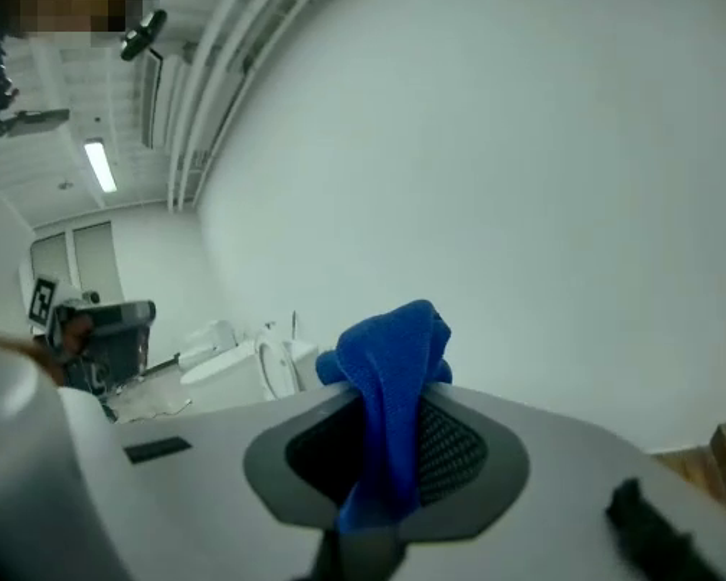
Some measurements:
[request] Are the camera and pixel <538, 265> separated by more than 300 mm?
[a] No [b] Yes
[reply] b
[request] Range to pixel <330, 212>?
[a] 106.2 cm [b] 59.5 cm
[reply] a
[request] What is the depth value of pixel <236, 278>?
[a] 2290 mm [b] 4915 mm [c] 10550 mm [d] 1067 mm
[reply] a
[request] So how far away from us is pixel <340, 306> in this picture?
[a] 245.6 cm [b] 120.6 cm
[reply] b
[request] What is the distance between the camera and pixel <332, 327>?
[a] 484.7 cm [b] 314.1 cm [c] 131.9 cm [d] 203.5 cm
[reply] c
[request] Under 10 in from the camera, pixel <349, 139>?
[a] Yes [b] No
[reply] b
